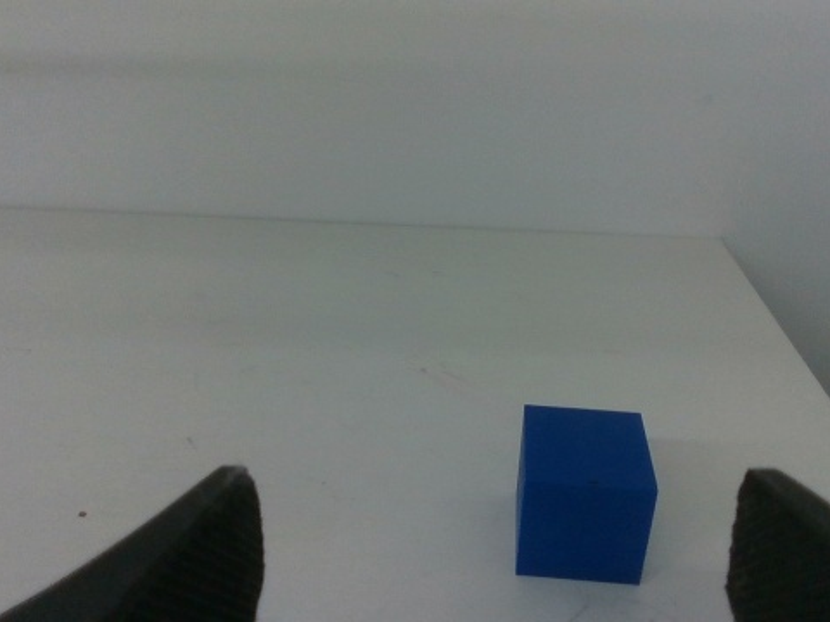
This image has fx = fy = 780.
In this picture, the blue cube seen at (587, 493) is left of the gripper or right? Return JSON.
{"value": "right"}
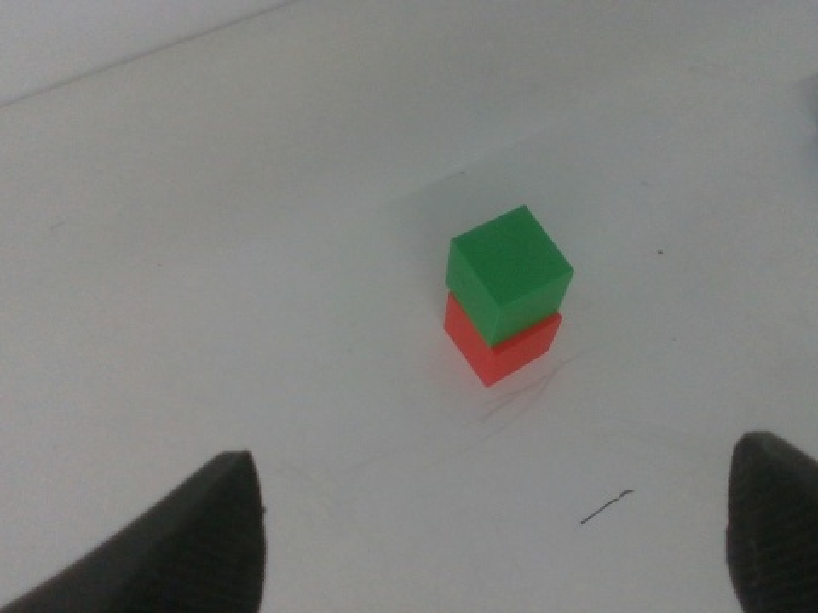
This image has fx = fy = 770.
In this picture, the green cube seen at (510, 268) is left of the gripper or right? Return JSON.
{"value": "right"}
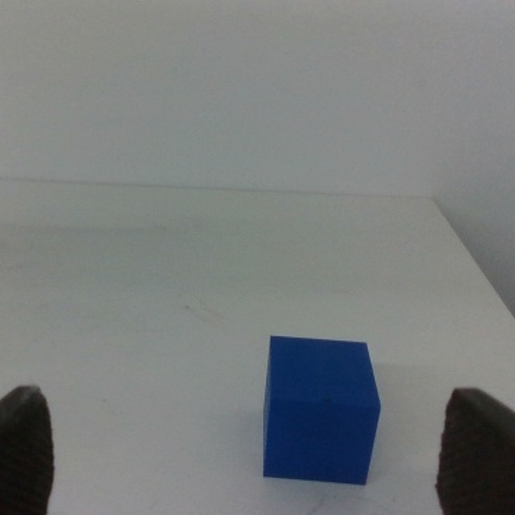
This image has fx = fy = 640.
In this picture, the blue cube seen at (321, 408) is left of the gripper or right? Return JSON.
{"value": "right"}
